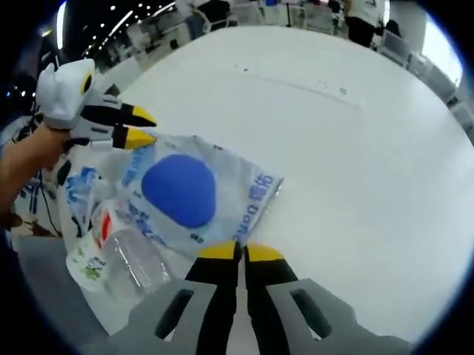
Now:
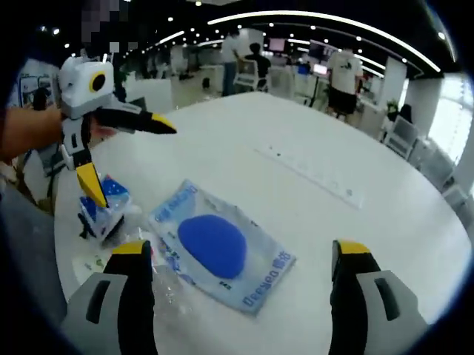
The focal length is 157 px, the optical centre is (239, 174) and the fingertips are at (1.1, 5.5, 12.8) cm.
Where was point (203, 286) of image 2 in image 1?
[174, 245]
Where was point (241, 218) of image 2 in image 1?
[202, 147]
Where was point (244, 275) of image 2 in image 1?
[217, 219]
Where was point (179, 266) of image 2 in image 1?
[150, 227]
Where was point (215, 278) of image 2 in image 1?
[187, 231]
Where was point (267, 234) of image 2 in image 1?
[237, 156]
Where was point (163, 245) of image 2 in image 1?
[130, 209]
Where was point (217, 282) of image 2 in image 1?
[188, 236]
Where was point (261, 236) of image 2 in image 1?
[229, 161]
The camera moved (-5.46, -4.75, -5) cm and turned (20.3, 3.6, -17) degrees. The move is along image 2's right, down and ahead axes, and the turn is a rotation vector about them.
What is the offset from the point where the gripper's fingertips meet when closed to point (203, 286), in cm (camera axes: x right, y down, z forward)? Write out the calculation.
In image 1: (174, 245)
Lens distortion: large, but it has little effect on this depth
Without the rotation = (174, 245) rotated by (-20.3, -3.6, 17) degrees = (111, 299)
Disparity in x = 111 - 203 = -92 px
Pixels from centre = 111 - 239 = -128 px
Depth = (focal length · move right - pixels from centre · move ahead) / disparity = (157 · (-5.46) - (-128) · (-5)) / (-92) = (-857.22 - 640) / (-92) = -1497.22 / (-92) = 16.3 cm
Right of the camera ≈ -4.8 cm
Down from the camera ≈ 14.6 cm
Offset = (right, down, depth) - fingertips = (-4.8, 14.6, 16.3) - (1.1, 5.5, 12.8) = (-5.9, 9.1, 3.5) cm
Is that point where the fingertips would close? no
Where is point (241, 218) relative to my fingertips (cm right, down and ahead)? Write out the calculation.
In image 1: (202, 147)
Lens distortion: small
Without the rotation = (202, 147) rotated by (-20.3, -3.6, 17) degrees = (193, 191)
Disparity in x = 193 - 241 = -48 px
Pixels from centre = 193 - 239 = -46 px
Depth = (focal length · move right - pixels from centre · move ahead) / disparity = (157 · (-5.46) - (-46) · (-5)) / (-48) = (-857.22 - 230) / (-48) = -1087.22 / (-48) = 22.7 cm
Right of the camera = (x - centre x) · depth / focal length = (241 - 239) · 22.7 / 157 = 0.3 cm
Down from the camera = (y - centre y) · depth / focal length = (218 - 174) · 22.7 / 157 = 6.4 cm
Offset = (right, down, depth) - fingertips = (0.3, 6.4, 22.7) - (1.1, 5.5, 12.8) = (-0.8, 0.9, 9.9) cm
Is that point where the fingertips would close? no
